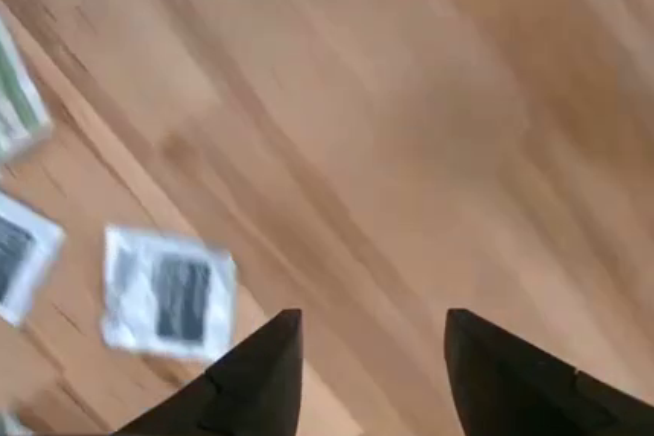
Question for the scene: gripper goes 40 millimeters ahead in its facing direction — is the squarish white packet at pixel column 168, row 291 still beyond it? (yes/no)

yes

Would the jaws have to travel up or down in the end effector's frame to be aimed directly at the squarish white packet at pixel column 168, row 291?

down

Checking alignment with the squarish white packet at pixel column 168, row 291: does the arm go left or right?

left

